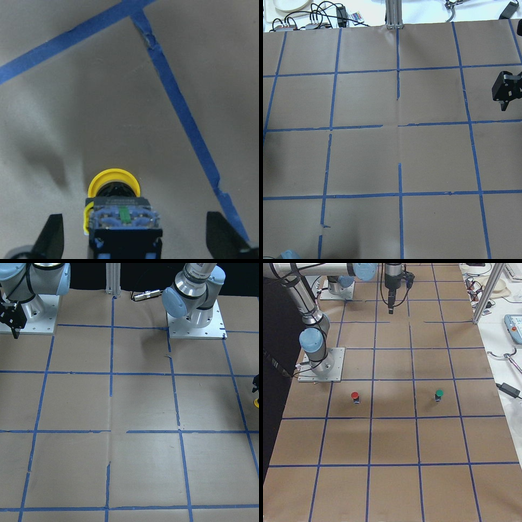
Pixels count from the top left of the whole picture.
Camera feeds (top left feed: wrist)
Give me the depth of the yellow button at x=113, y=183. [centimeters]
17.2 cm
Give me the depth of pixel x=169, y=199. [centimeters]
20.0 cm
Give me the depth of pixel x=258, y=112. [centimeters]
20.0 cm
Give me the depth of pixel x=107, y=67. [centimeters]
17.6 cm
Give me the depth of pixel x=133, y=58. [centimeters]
17.8 cm
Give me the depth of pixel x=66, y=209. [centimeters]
18.8 cm
